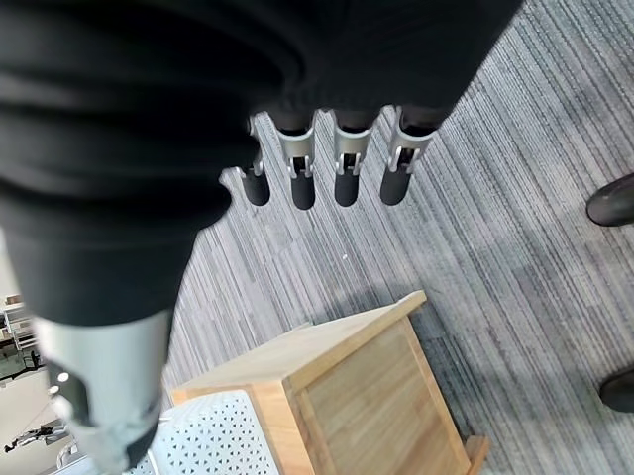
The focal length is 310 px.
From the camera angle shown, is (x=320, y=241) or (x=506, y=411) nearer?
(x=506, y=411)

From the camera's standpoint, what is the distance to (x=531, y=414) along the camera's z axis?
0.561 meters

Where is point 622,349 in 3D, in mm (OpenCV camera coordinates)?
(489, 148, 471)

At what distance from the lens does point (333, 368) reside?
41.1 centimetres

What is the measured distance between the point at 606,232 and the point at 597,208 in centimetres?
4.7

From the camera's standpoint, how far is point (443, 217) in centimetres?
60.0

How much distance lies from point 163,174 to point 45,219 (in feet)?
0.063

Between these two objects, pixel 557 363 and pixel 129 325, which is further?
pixel 557 363

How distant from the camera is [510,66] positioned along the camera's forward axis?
1.670 feet

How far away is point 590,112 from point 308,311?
69.2cm

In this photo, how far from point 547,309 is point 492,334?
0.323ft

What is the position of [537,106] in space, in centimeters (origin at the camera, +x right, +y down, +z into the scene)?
(37.3, -23.2, 49.6)

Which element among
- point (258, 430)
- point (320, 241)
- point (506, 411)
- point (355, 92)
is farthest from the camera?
point (320, 241)

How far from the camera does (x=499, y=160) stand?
0.534 metres

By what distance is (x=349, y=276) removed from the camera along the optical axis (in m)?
0.763

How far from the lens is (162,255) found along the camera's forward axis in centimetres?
6.0

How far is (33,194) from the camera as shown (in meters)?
0.049

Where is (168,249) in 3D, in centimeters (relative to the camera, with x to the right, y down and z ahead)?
(-2.6, -0.1, 6.0)

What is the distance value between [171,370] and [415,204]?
141.9 cm

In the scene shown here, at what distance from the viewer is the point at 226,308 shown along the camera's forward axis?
3.753ft

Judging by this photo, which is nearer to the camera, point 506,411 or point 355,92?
point 355,92

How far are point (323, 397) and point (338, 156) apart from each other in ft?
1.043

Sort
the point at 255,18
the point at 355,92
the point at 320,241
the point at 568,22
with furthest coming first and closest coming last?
the point at 320,241 → the point at 568,22 → the point at 355,92 → the point at 255,18
